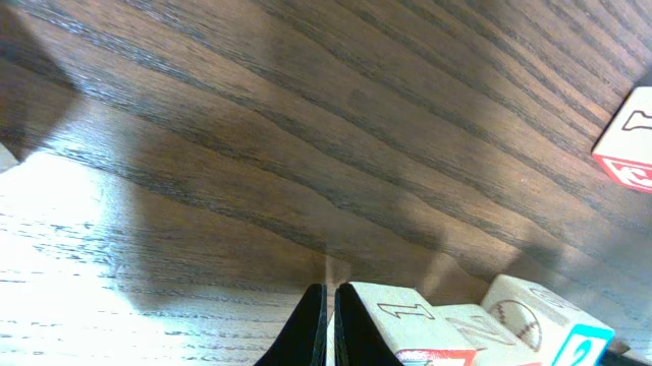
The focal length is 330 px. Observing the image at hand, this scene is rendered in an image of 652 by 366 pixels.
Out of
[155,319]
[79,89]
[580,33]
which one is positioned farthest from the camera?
[580,33]

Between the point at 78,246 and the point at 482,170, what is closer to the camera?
the point at 78,246

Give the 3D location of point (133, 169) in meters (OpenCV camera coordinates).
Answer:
(-0.044, -0.003, 0.074)

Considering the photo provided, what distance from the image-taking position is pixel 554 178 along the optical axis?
5.03 inches

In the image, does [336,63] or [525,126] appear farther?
[525,126]

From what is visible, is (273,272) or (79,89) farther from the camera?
(273,272)

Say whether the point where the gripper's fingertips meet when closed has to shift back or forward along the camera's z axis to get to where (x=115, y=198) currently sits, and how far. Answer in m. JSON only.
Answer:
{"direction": "back", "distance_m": 0.021}

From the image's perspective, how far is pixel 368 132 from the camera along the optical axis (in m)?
0.092

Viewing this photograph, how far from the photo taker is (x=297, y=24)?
0.077 metres

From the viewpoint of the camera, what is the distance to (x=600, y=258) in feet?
0.519

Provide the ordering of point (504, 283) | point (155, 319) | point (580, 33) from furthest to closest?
point (504, 283) → point (580, 33) → point (155, 319)

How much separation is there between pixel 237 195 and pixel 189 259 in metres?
0.021

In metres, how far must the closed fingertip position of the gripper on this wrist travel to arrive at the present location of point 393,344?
0.023

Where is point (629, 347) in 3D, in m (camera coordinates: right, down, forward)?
(0.183, 0.100, 0.200)

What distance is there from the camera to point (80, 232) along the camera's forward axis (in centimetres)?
7.4

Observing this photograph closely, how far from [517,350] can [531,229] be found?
4.8cm

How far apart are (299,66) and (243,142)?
0.023 meters

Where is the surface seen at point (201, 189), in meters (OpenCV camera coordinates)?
(-0.031, 0.001, 0.080)

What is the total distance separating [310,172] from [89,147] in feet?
0.165

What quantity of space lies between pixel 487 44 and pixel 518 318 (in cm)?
9.6

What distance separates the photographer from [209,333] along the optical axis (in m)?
0.093

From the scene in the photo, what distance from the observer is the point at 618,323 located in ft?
0.609

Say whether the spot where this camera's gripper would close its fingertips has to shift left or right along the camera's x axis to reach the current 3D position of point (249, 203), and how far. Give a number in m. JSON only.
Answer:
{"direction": "left", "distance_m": 0.020}

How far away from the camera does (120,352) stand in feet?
0.280

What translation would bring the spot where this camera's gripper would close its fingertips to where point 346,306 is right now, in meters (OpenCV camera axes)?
(0.005, -0.005, -0.019)

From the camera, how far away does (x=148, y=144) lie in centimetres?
7.3

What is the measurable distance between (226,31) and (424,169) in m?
0.067
